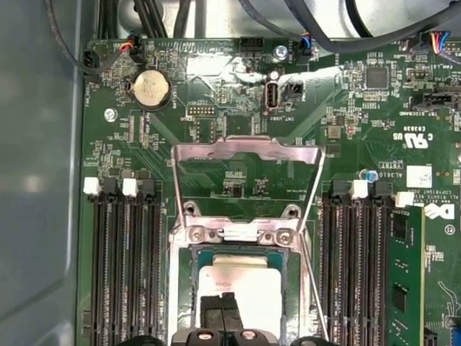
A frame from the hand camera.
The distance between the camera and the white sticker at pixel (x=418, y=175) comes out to 0.18m.
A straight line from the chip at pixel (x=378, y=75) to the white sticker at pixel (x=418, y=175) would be 0.06m long.
